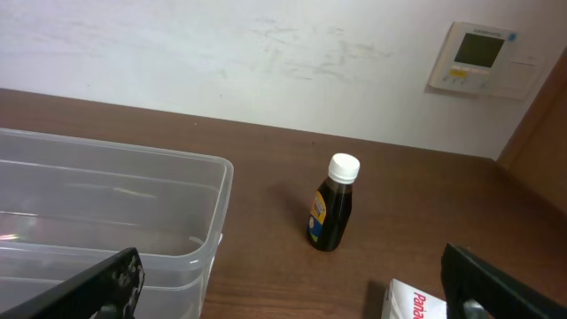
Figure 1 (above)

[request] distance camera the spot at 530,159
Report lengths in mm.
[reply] 635mm
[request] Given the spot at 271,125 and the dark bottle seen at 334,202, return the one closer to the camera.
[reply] the dark bottle seen at 334,202
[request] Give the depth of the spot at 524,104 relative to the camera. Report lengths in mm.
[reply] 644mm
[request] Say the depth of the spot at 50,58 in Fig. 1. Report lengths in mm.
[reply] 556mm
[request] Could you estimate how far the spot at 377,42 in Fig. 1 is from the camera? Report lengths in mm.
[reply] 566mm
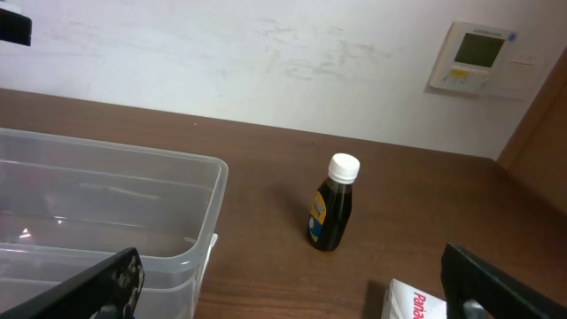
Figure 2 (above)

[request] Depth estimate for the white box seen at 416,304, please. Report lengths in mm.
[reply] 257mm
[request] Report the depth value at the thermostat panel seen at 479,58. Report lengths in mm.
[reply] 586mm
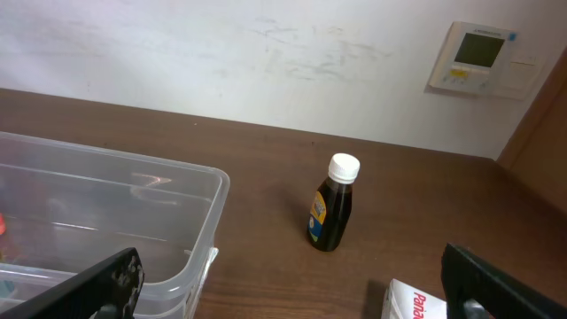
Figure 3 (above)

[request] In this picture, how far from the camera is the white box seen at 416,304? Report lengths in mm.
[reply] 257mm
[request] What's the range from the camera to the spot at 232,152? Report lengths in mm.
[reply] 510mm
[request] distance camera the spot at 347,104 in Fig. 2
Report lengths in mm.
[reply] 627mm
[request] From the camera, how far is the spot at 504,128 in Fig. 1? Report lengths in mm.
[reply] 674mm
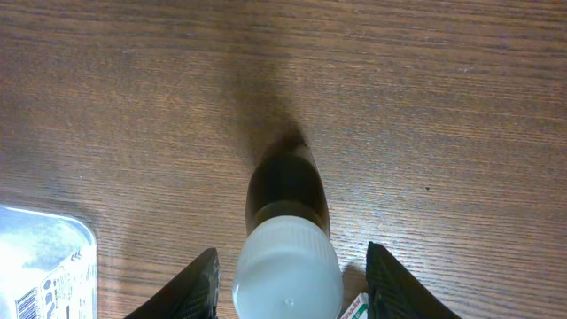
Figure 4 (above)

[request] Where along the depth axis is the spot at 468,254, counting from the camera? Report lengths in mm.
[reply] 194mm
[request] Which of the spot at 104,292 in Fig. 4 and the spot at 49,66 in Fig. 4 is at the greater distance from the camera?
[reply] the spot at 104,292 in Fig. 4
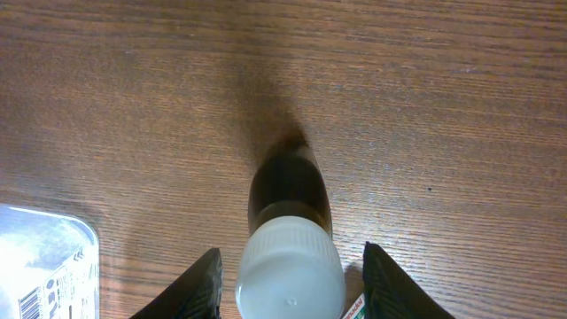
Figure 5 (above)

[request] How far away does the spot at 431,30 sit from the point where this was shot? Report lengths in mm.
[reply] 168mm
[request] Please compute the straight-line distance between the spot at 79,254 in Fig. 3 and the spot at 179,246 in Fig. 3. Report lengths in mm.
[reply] 91mm
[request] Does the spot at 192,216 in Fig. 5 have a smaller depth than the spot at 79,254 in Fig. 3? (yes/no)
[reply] yes
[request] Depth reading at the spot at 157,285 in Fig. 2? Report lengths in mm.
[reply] 187mm
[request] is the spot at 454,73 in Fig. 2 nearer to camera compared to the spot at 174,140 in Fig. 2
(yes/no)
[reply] no
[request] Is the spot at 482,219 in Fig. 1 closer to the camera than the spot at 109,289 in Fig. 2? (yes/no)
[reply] no
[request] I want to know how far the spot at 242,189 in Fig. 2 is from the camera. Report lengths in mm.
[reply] 419mm
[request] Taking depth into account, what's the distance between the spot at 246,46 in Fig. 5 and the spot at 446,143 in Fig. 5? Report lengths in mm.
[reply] 138mm
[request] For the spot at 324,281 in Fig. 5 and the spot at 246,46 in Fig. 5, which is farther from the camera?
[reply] the spot at 246,46 in Fig. 5
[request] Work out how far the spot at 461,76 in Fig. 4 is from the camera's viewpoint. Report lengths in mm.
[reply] 173mm
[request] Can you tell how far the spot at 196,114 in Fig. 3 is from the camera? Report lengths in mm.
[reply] 624mm
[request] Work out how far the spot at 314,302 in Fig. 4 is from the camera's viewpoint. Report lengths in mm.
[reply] 73mm
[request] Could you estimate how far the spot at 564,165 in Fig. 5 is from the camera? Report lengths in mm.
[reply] 181mm
